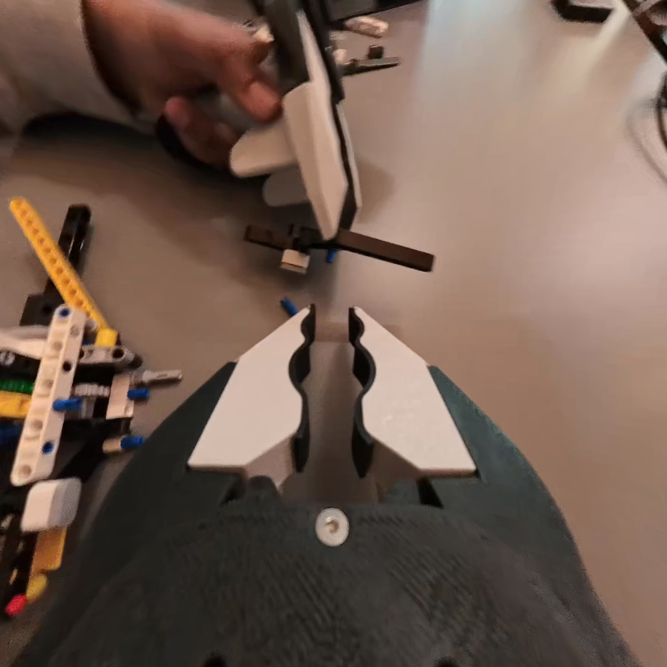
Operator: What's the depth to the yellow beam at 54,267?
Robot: 0.148 meters.
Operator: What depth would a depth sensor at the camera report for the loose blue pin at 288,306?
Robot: 0.168 meters.
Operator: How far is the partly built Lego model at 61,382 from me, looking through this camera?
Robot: 0.115 meters.
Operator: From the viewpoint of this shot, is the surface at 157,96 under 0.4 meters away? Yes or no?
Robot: Yes.
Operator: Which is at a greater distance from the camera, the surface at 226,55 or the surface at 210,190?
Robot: The surface at 210,190.
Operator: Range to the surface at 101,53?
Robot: 0.172 meters.
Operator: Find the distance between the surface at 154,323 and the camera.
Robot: 0.165 meters.
